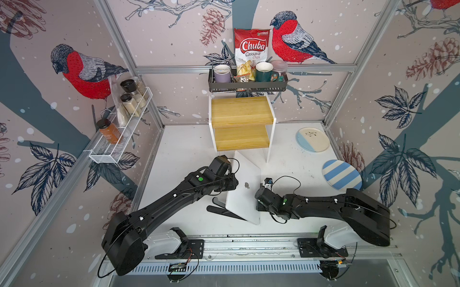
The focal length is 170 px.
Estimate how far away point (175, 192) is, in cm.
50.5
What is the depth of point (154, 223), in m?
0.44
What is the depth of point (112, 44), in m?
0.80
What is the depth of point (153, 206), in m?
0.46
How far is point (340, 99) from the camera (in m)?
1.10
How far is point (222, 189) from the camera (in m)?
0.68
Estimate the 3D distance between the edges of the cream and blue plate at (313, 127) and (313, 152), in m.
0.20
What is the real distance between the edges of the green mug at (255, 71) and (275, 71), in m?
0.10
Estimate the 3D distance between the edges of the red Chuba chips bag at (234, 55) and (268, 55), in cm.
16.9
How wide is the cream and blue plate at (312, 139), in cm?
22.5
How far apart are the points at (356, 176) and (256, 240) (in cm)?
65.2
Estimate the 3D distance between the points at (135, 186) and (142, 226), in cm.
64.9
